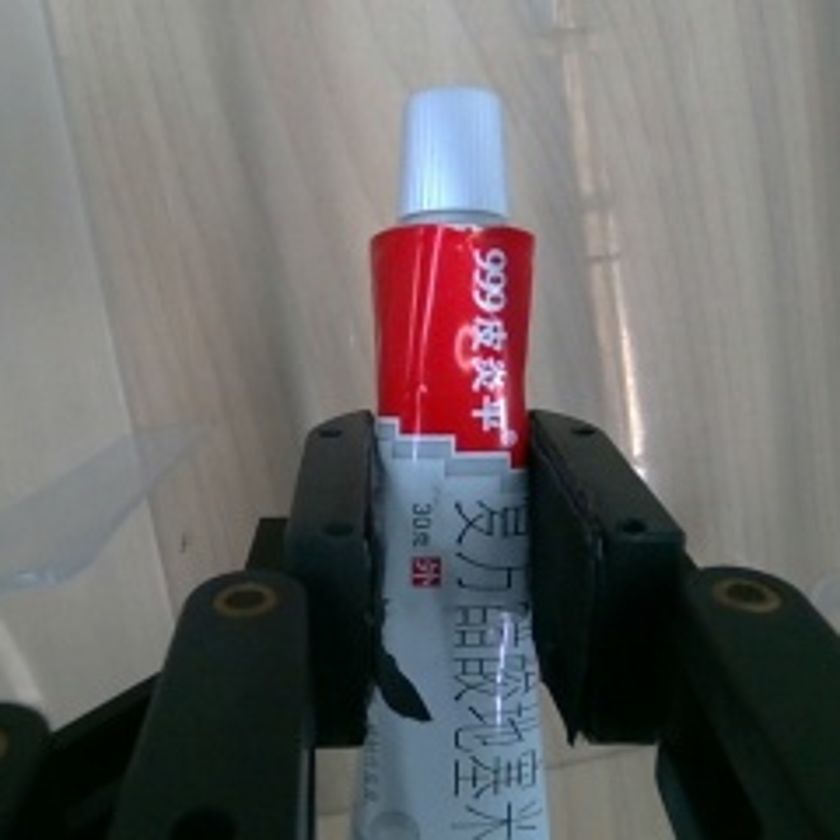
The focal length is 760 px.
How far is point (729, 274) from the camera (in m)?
0.161
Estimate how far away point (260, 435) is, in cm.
15.7
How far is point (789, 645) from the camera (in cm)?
6.2
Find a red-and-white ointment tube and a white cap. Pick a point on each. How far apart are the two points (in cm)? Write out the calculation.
Red-and-white ointment tube: at (453, 750), depth ≈ 8.4 cm
White cap: at (453, 176), depth ≈ 8.7 cm
Difference across the image ≈ 6.5 cm
Depth difference = 8.7 − 8.4 = 0.3 cm
Straight-line distance = √(difference across the image² + depth difference²) = √(6.5² + 0.3²) = 6.5 cm
